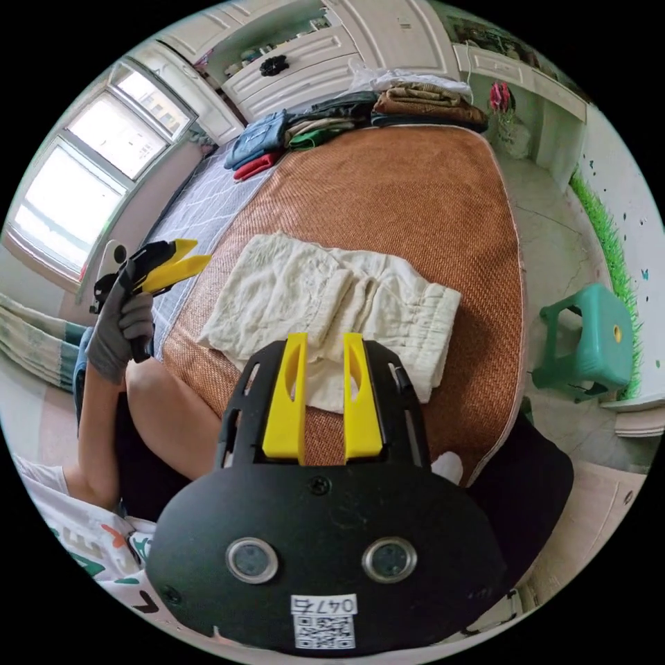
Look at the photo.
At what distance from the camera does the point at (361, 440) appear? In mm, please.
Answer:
63 millimeters
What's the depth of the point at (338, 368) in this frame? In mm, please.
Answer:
213 millimeters
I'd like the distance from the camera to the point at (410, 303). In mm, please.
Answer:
178 millimeters
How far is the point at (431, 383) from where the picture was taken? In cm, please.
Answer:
15.1 centimeters
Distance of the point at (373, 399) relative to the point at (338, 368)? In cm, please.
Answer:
13.7 centimeters
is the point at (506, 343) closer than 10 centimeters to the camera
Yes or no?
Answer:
no
